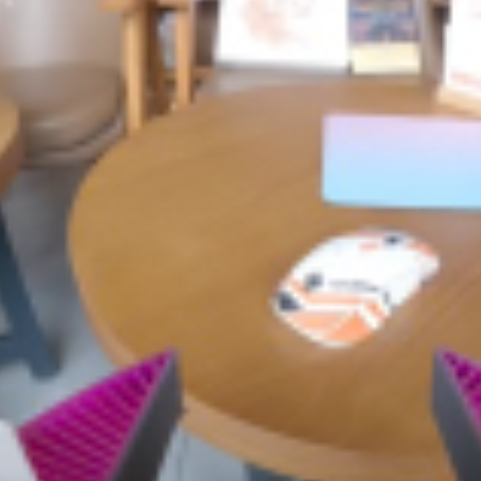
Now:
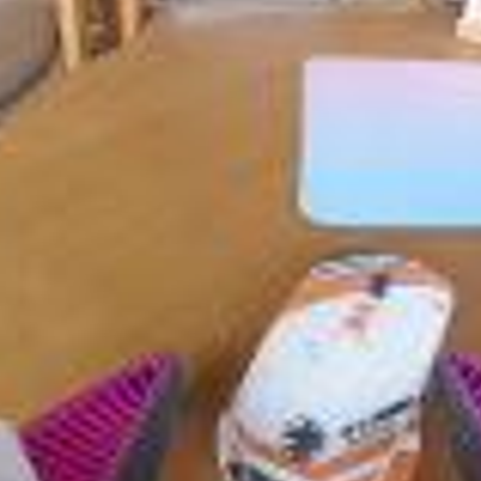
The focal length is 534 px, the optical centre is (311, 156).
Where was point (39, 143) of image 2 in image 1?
[149, 158]
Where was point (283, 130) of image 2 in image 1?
[311, 157]
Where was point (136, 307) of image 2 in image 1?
[227, 240]
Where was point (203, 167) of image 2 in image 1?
[262, 175]
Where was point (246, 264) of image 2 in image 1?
[290, 222]
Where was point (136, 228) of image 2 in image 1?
[223, 204]
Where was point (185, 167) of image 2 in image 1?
[250, 175]
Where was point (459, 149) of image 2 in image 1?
[424, 169]
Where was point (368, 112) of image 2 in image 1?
[366, 148]
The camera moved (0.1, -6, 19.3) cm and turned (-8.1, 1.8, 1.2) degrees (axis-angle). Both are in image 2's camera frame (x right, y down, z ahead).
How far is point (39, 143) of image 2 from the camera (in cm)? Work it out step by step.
In image 1: (149, 158)
Lens distortion: too large to triangulate
Depth by eye ~ 33.2 cm
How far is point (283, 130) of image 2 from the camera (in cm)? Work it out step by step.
In image 1: (311, 157)
Lens distortion: small
Corrected for the turn = (311, 157) rotated by (8.1, -1.8, -1.2) degrees = (293, 81)
Shift in y = 81 - 130 = -49 px
Pixels from centre = 81 - 156 = -75 px
Depth = (focal length * move down - pixels from centre * move ahead) / shift = (534 * (-6) - (-75) * 19.3) / (-49) = (-3204 - (-1447.5)) / (-49) = -1756.5 / (-49) = 35.8 cm
